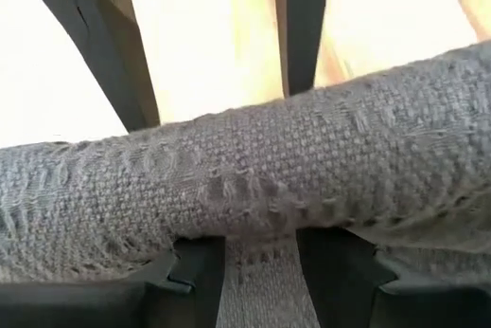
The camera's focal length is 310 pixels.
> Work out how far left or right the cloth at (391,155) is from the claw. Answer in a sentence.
Taken left-right from the claw, the cloth is located 2.3 centimetres right.
